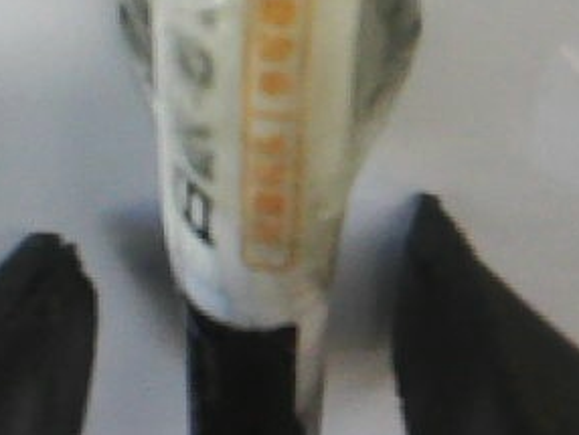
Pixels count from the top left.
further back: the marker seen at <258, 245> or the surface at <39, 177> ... The surface at <39, 177>.
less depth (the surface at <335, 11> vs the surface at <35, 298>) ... The surface at <335, 11>.
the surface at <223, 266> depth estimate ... 3.8 in.
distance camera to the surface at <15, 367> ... 3.7 in.
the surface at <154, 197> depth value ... 4.9 in.
